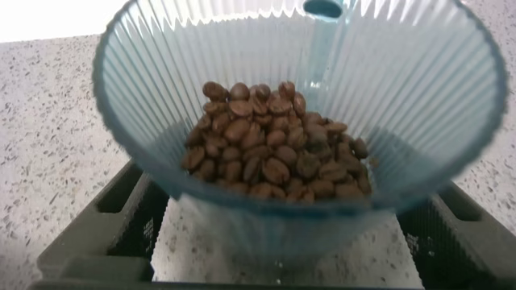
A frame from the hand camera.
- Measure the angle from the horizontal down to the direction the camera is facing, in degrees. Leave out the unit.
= 56
